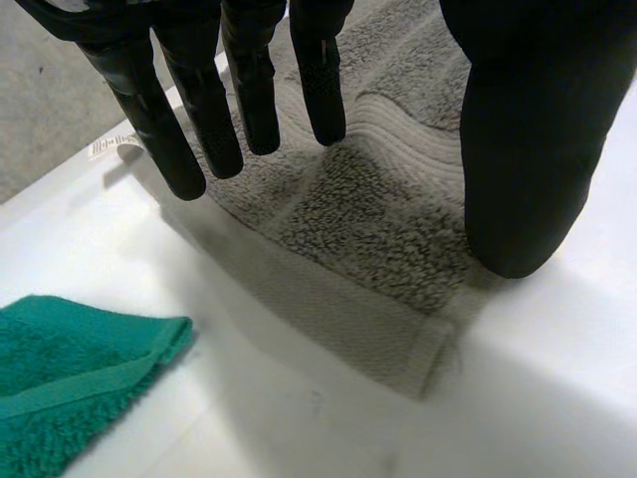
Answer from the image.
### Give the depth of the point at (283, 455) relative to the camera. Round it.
approximately 9 cm

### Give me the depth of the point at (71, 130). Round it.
approximately 53 cm

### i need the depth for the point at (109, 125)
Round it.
approximately 55 cm

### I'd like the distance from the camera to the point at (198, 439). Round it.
approximately 11 cm

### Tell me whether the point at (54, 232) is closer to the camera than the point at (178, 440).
no

